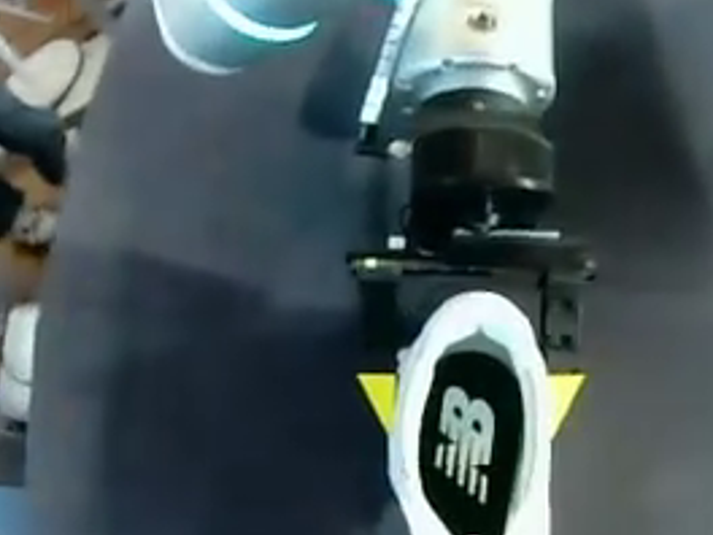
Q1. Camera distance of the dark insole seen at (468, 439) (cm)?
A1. 28.7 centimetres.

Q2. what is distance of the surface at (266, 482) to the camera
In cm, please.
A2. 34.5 centimetres.

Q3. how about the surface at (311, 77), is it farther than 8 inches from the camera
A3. Yes.

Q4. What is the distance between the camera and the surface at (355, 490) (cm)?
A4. 33.2 centimetres.

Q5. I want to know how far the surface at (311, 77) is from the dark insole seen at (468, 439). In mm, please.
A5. 319 millimetres.

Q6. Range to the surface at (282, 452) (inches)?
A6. 13.8 inches.

